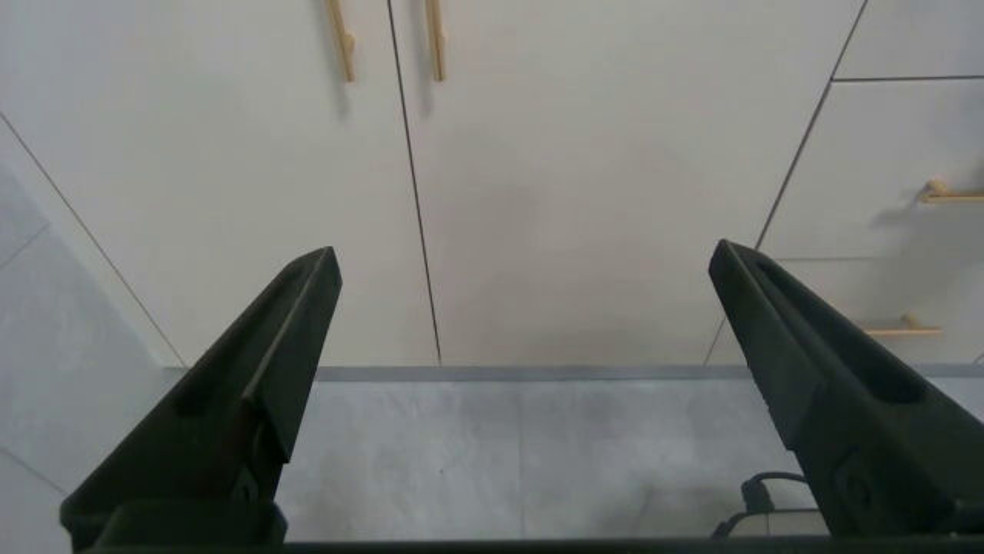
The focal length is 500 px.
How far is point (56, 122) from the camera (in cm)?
48.0
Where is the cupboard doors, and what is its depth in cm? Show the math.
Pixel: (615, 170)
Edge pixels: (420, 182), (778, 182)
Span in the image = 778 - 420 = 358 px
True span: about 38.5 cm
Depth = focal length * true span / span in the image = 500 * 38.5 / 358 = 53.8 cm
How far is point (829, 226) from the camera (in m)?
0.578
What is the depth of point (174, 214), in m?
0.551
